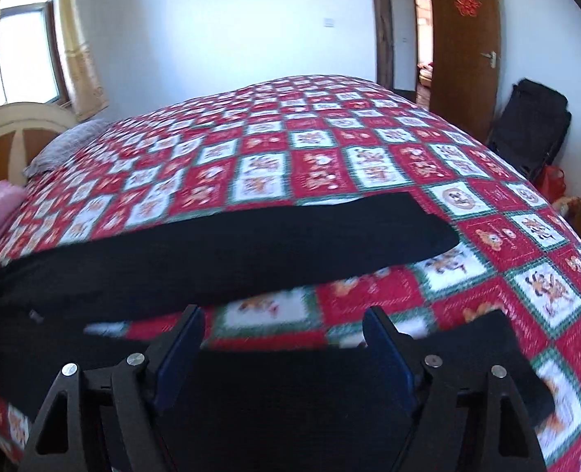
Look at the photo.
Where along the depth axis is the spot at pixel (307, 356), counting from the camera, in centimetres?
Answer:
19.0 centimetres
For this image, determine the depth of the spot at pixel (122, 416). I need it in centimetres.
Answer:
4.4 centimetres
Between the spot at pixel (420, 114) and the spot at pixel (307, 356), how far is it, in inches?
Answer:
29.0 inches
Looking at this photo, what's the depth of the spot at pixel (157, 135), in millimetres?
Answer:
696 millimetres
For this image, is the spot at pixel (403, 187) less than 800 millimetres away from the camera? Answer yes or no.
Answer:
Yes
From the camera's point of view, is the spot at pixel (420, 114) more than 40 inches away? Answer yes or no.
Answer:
No
